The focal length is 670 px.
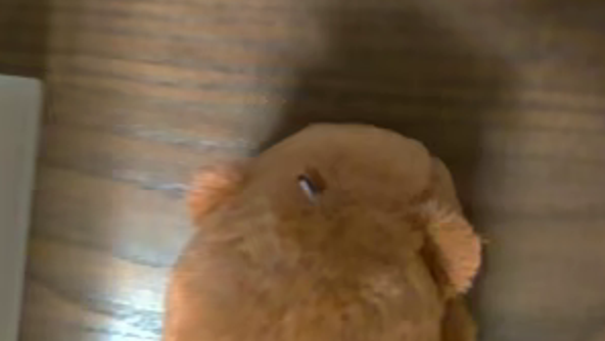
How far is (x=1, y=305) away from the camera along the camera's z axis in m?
0.208

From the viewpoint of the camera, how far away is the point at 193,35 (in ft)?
0.682

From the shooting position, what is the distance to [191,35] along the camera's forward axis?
0.208 metres

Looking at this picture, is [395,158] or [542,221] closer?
[395,158]

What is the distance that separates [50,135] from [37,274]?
4.8 cm

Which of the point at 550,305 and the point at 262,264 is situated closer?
the point at 262,264

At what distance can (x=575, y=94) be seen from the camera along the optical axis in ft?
0.653

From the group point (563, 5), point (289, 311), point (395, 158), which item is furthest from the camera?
point (563, 5)

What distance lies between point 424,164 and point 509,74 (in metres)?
0.057

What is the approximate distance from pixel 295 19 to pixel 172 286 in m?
0.095

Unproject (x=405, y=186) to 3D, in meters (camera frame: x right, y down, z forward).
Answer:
(0.023, 0.004, 0.155)

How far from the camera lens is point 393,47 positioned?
20.3cm

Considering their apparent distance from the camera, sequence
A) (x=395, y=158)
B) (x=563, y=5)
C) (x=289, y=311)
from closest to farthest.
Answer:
(x=289, y=311) < (x=395, y=158) < (x=563, y=5)

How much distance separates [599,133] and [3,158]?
0.581ft

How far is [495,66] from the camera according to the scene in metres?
0.201

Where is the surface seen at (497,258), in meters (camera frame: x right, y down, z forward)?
(0.058, 0.026, 0.205)

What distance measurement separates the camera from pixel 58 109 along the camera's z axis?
214mm

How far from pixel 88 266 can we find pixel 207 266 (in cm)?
8.9

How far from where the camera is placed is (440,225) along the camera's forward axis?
0.503 ft

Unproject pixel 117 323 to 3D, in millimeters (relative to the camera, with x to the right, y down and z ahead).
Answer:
(-62, 52, 218)

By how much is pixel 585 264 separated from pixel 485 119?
51 millimetres

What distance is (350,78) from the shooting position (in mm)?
205

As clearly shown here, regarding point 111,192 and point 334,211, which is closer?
point 334,211
